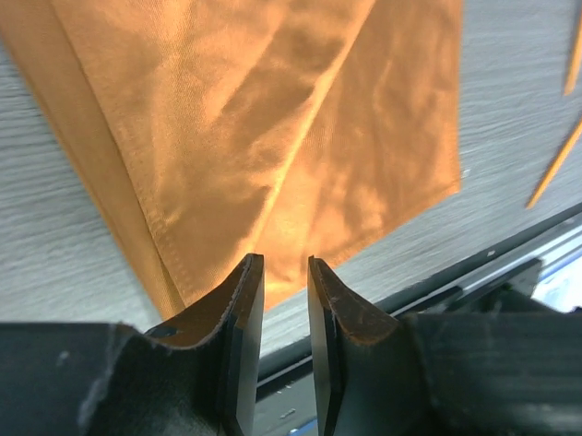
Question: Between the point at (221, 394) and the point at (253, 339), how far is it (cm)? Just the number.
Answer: 4.9

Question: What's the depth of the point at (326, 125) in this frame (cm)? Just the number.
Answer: 20.8

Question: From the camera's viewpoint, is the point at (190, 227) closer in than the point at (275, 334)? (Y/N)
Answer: Y

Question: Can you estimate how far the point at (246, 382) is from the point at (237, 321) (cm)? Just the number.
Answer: 2.3

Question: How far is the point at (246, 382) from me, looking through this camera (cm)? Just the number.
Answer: 9.3

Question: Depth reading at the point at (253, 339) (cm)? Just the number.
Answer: 11.0

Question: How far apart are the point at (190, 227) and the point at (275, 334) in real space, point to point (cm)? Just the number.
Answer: 10.9

